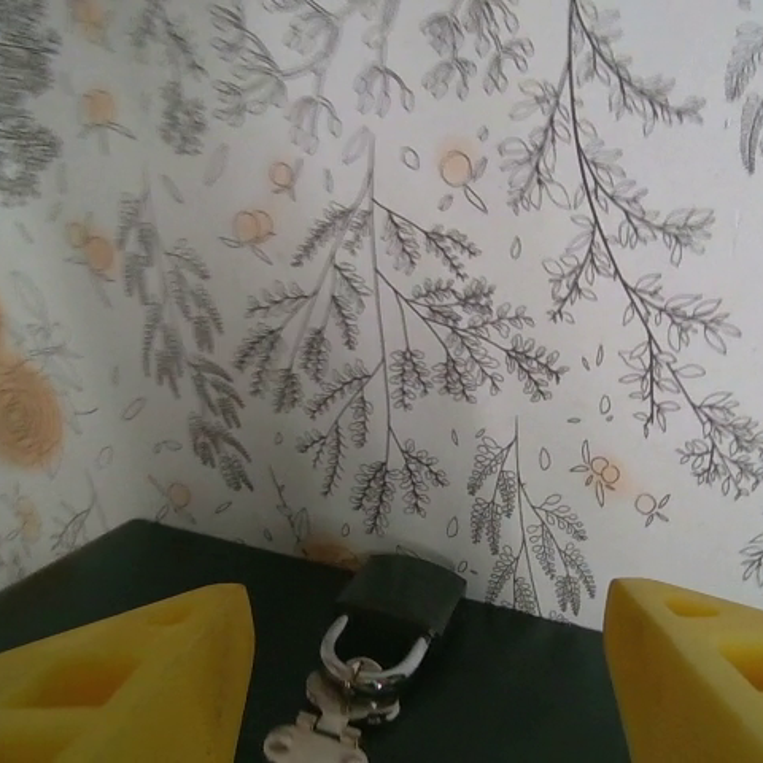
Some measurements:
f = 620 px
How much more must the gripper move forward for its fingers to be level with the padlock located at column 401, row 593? The padlock located at column 401, row 593 is 60 mm ahead.
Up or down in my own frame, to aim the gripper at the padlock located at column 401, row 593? Move the gripper down.
